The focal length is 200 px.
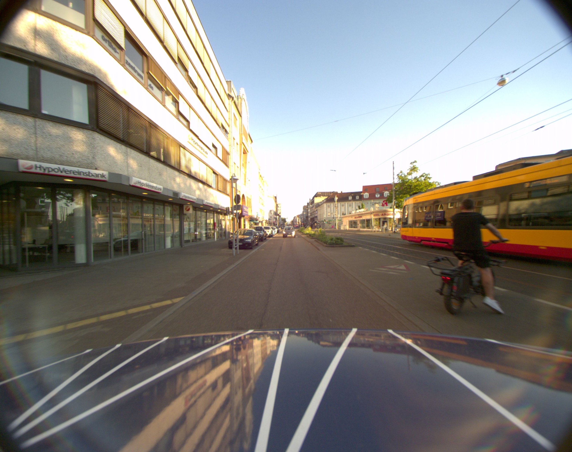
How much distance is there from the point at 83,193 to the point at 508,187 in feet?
50.4

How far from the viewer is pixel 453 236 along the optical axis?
335 cm

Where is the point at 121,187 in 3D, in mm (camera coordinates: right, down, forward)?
(-5961, -1475, 7246)

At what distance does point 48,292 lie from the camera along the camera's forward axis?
204 inches

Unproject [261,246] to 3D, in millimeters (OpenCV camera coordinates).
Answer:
(-2168, 1518, 16860)

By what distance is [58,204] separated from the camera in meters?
11.8

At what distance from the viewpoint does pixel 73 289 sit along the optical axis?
5.41 metres

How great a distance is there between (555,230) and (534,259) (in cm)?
118

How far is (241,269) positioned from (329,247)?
6.39 meters

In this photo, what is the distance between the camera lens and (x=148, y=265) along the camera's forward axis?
27.8 ft

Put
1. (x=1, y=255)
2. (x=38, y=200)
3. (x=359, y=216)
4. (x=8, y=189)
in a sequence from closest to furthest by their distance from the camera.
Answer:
(x=8, y=189)
(x=1, y=255)
(x=38, y=200)
(x=359, y=216)

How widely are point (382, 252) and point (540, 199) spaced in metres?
6.38

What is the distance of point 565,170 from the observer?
573 centimetres

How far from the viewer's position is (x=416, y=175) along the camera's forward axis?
29.0 meters

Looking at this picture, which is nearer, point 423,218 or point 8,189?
point 8,189

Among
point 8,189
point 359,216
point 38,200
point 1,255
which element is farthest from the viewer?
point 359,216

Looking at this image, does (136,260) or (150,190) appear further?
(136,260)

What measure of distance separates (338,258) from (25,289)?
1025 centimetres

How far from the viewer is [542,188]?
20.4 feet

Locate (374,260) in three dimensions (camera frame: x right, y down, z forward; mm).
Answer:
(3767, 1373, 8668)

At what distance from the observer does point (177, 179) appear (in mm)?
12410

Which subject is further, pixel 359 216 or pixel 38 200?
pixel 359 216

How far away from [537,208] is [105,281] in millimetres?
16551
